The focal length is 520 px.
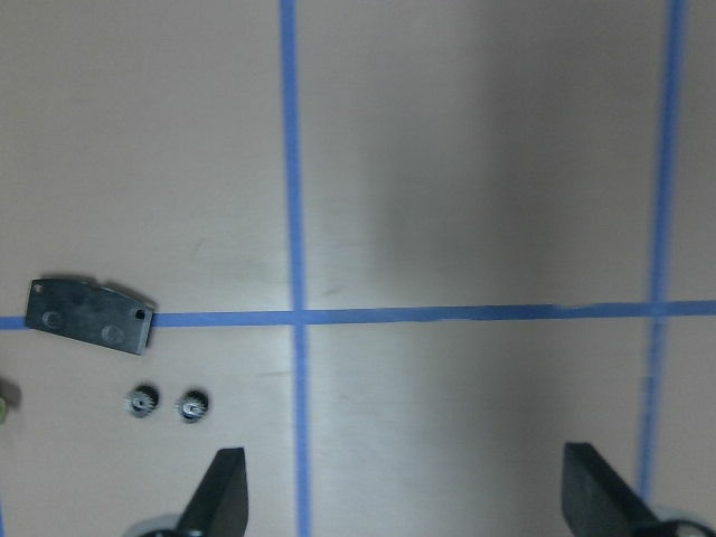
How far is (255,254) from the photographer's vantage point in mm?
351

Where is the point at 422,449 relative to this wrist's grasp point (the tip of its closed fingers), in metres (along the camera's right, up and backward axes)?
(0.031, -0.068, -0.204)

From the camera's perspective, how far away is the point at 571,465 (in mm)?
139

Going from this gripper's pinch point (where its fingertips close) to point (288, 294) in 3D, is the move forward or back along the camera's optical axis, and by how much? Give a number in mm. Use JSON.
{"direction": "forward", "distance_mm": 193}

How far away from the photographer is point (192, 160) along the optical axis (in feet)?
1.130

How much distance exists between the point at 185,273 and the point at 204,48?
148mm

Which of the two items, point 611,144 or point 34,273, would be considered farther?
point 34,273

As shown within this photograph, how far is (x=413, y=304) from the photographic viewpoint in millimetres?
350

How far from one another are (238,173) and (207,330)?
0.361 ft

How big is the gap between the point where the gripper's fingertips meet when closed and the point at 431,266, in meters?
0.197

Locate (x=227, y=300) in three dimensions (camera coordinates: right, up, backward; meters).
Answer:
(-0.092, -0.020, -0.357)

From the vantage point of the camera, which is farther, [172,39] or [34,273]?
[34,273]

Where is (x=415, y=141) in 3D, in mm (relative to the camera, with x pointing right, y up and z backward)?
(35, 83, -334)

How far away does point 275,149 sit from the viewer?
0.340m

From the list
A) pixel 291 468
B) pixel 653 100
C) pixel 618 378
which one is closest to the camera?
pixel 653 100

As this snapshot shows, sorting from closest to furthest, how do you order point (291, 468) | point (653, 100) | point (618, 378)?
1. point (653, 100)
2. point (618, 378)
3. point (291, 468)

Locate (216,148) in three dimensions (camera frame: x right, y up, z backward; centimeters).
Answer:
(-9.5, 8.1, -34.2)

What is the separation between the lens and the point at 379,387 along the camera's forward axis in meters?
0.359

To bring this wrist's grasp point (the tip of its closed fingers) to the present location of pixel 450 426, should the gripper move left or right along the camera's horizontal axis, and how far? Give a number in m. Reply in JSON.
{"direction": "right", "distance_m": 0.050}

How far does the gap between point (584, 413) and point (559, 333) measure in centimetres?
5.9

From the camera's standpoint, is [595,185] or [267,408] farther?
[267,408]

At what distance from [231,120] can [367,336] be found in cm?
16.9

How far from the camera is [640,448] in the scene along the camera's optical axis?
0.354 metres

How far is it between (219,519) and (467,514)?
0.295 metres

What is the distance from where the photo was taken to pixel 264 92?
1.100ft

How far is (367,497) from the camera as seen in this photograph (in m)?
0.372

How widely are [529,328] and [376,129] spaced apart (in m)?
0.166
